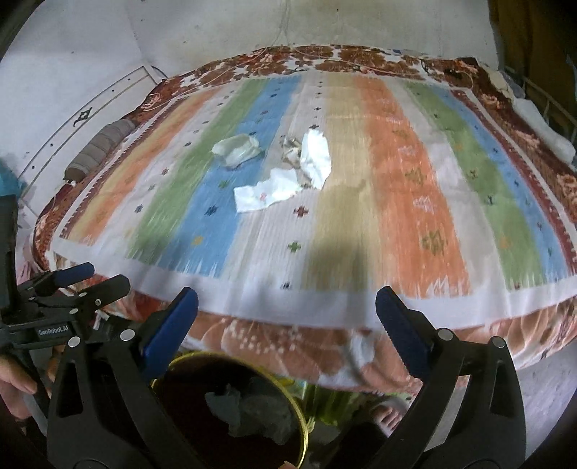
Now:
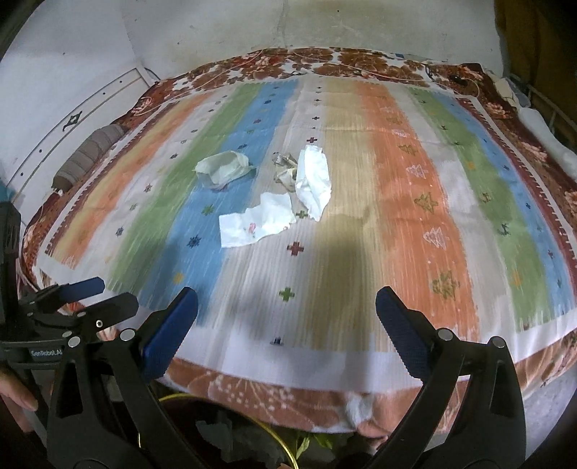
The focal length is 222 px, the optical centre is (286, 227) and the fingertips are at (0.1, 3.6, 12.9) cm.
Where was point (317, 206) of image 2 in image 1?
[319, 178]
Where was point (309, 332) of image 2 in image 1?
[314, 277]
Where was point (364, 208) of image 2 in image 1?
[360, 180]
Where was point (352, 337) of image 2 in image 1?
[352, 280]
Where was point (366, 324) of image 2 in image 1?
[364, 271]
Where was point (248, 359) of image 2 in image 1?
[260, 303]
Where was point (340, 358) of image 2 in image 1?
[342, 297]
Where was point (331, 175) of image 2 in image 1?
[331, 154]
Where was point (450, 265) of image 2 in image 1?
[439, 227]
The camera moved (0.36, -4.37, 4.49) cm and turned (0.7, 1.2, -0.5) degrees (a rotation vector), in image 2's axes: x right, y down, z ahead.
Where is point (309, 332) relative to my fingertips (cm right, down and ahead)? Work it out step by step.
Match in image 1: (314, 277)
Lens distortion: too large to triangulate
Estimated depth: about 20.0 cm
Right of the camera: about 2.3 cm
Down from the camera: about 10.3 cm
From the fingertips = (right, down, depth) - fingertips = (2.3, 10.3, 20.0) - (0.1, 3.6, 12.9) = (2.2, 6.7, 7.1) cm
Between the fingers? no
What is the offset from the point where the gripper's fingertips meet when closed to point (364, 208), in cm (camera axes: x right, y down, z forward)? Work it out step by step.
Match in image 1: (360, 180)
Lens distortion: too large to triangulate
Estimated depth: about 29.2 cm
Right of the camera: about 10.7 cm
Down from the camera: about -2.7 cm
From the fingertips = (right, down, depth) - fingertips = (10.7, -2.7, 29.2) - (0.1, 3.6, 12.9) = (10.6, -6.3, 16.3) cm
Between the fingers? no
